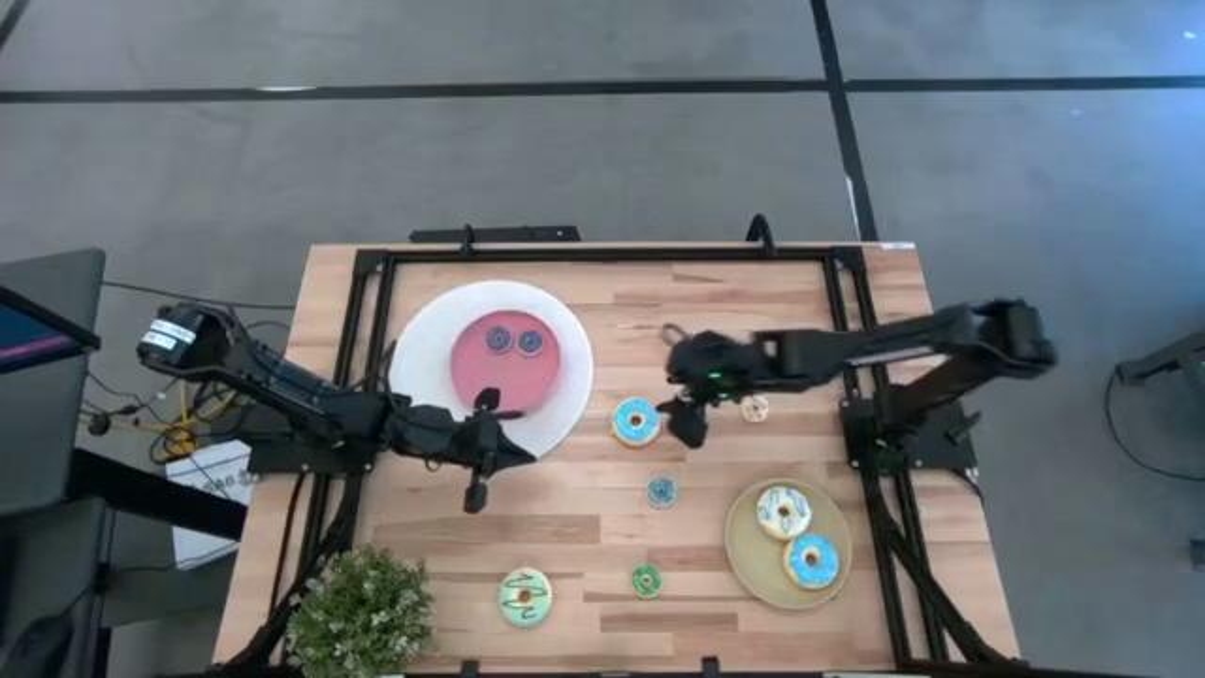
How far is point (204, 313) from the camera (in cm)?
72.2
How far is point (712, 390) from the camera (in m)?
0.86
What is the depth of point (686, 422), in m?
0.85
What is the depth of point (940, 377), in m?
0.81
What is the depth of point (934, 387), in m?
0.81
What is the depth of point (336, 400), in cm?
79.0
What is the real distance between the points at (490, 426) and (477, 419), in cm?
2.3
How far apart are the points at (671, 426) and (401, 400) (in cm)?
37.9
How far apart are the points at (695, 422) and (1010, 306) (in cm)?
41.0
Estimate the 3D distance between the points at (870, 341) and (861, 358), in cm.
2.3
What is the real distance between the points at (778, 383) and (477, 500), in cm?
43.8
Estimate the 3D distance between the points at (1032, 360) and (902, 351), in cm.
13.5
